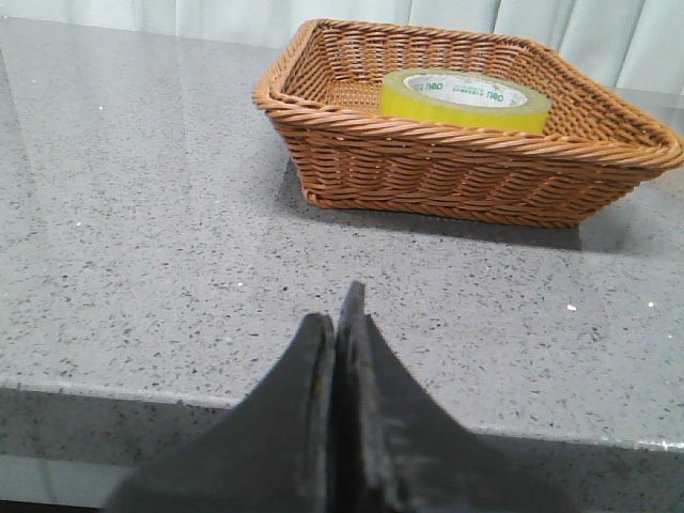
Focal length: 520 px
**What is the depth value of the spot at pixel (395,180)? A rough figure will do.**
Seen from the camera, the spot at pixel (395,180) lies at a depth of 29cm.

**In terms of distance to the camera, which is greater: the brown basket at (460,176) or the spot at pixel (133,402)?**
Of the brown basket at (460,176) and the spot at pixel (133,402), the one sitting further away is the brown basket at (460,176).

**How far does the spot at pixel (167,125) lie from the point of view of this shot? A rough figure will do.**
Seen from the camera, the spot at pixel (167,125) lies at a depth of 42cm.

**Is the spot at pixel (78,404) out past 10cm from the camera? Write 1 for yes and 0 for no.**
1

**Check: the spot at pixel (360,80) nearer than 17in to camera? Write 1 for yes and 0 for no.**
0

